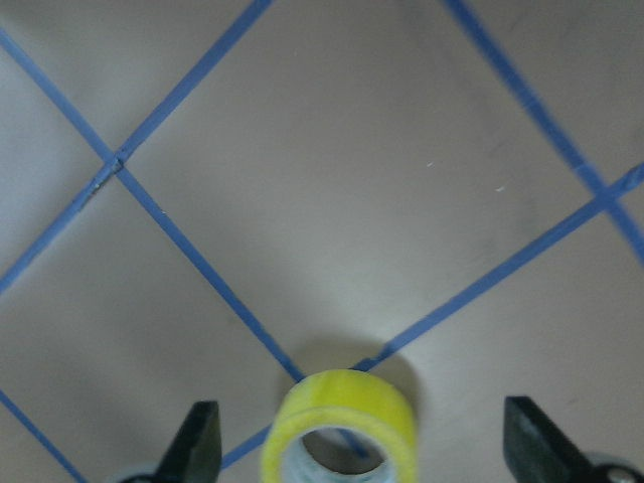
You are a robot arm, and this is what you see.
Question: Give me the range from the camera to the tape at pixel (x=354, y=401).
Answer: 320 millimeters.

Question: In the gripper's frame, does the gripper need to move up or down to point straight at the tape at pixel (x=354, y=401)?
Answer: Down.

